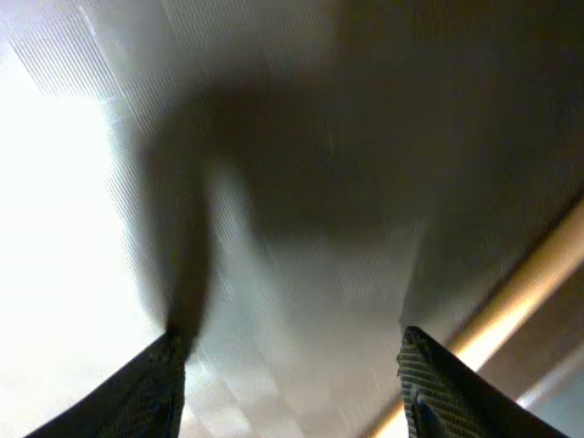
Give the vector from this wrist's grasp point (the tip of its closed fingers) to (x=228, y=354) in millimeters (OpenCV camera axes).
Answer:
(-15, 0, 4)

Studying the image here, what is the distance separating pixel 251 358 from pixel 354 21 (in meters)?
0.08

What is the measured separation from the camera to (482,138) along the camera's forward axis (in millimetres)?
77

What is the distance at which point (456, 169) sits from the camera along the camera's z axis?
8.0 cm

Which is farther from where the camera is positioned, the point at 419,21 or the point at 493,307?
the point at 493,307

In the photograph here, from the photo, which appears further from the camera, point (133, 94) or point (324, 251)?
point (324, 251)

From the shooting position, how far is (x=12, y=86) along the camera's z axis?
0.06 meters

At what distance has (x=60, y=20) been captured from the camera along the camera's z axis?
0.06 metres

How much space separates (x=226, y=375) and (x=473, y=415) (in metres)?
0.06

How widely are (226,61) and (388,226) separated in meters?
0.05

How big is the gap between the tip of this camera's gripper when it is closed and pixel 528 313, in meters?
0.06

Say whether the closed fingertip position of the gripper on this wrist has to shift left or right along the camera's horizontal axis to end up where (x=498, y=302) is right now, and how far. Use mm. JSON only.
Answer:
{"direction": "right", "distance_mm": 52}

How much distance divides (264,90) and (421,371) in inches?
2.42

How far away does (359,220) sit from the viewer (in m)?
0.08

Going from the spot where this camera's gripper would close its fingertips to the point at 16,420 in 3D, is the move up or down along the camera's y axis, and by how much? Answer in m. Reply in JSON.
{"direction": "down", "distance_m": 0.019}

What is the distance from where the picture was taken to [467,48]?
6.8cm

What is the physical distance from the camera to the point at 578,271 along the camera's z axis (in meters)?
0.09

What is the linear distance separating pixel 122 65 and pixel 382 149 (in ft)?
0.16

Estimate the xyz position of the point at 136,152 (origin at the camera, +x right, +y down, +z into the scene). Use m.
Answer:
(-0.028, -0.012, 0.071)

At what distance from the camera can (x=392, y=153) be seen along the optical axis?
7.7 centimetres

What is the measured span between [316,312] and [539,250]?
54mm

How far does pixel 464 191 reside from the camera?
0.08 m

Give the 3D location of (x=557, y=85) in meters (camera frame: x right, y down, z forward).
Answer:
(0.050, -0.025, 0.073)

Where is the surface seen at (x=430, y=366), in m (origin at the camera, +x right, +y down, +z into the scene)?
(0.027, 0.029, 0.077)
